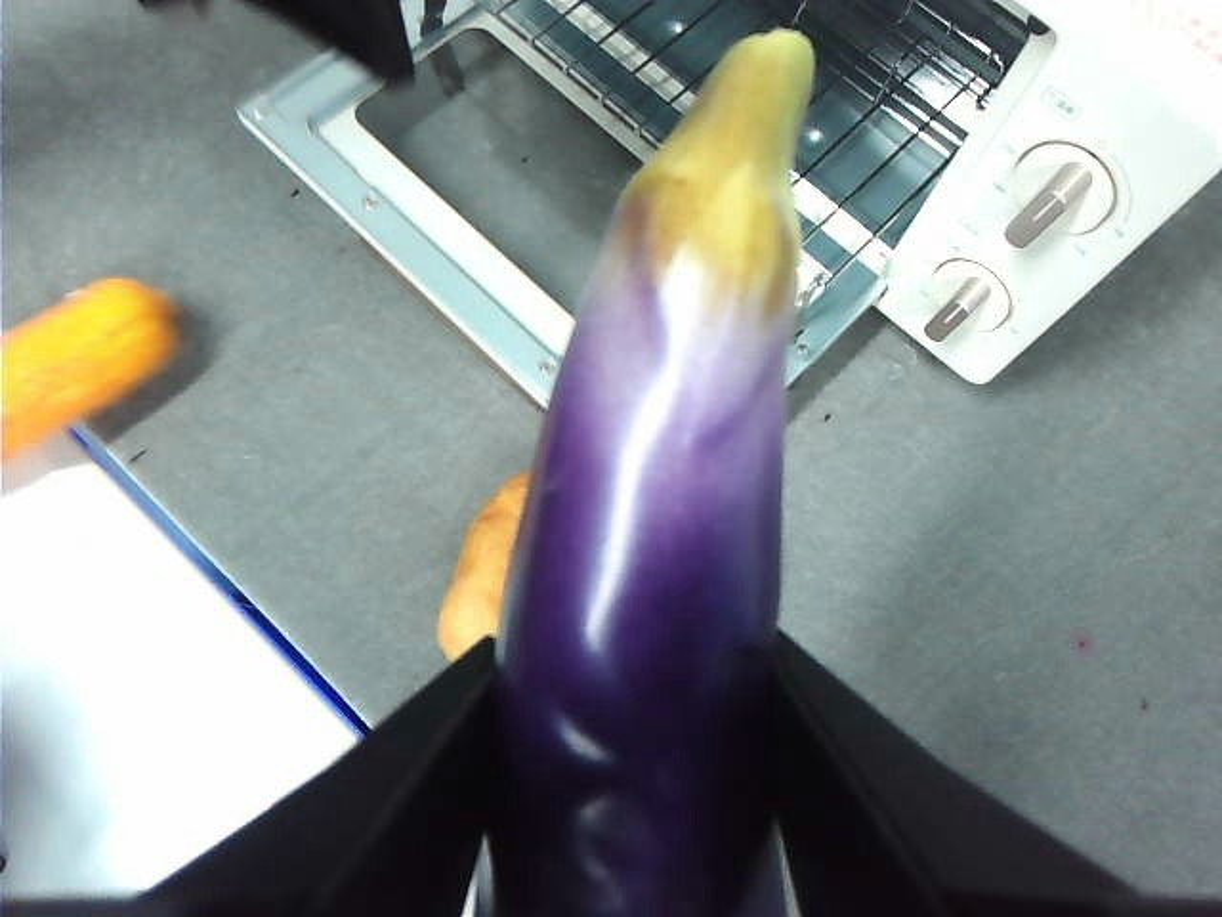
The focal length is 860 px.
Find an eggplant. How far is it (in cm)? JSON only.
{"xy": [638, 629], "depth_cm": 8.8}
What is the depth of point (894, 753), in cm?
8.6
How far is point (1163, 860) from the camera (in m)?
0.38
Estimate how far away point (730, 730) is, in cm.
9.3
